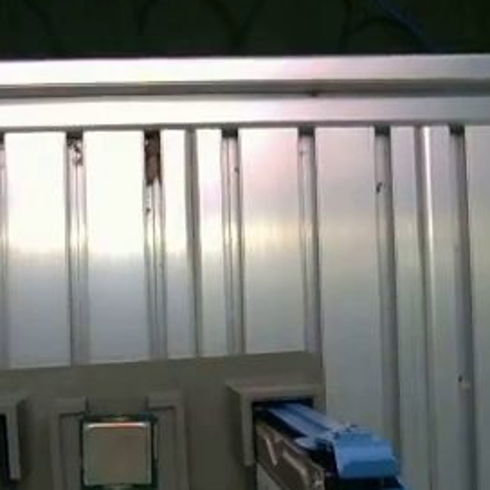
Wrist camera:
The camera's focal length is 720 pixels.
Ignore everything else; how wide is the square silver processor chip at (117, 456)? 3.3 cm.
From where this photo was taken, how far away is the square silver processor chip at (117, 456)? 34.1 cm.
